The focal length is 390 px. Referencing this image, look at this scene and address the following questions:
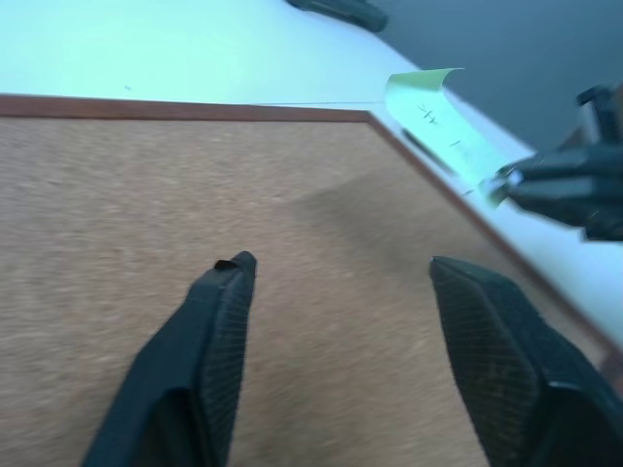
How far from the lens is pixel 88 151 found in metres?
0.195

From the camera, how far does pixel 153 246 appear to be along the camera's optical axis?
171mm

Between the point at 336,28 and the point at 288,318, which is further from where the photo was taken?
the point at 336,28

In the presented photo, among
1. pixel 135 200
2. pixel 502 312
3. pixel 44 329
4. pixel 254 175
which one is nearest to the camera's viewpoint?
pixel 502 312

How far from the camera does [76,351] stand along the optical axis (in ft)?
0.420

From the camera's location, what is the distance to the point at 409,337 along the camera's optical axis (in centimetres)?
20.3

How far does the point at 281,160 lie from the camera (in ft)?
0.883

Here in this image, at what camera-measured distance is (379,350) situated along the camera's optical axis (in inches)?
7.37

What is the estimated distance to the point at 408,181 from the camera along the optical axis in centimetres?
33.5

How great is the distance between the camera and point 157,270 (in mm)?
163

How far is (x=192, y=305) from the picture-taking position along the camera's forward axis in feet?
0.240

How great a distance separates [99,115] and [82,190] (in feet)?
0.216

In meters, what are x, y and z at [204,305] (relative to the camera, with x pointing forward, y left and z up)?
(0.072, 0.020, -0.012)

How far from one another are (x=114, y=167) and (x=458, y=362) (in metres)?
0.185

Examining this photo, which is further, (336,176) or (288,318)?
(336,176)

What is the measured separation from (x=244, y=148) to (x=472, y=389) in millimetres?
220

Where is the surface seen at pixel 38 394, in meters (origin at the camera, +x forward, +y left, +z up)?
(0.115, 0.083, -0.046)

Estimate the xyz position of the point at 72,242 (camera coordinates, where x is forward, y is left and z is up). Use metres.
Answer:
(0.155, 0.098, 0.000)

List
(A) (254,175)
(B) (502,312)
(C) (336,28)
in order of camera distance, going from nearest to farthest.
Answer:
1. (B) (502,312)
2. (A) (254,175)
3. (C) (336,28)

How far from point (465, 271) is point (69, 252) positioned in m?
0.147

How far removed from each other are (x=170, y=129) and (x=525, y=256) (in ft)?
1.087

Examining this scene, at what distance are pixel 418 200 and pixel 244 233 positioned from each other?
0.562ft
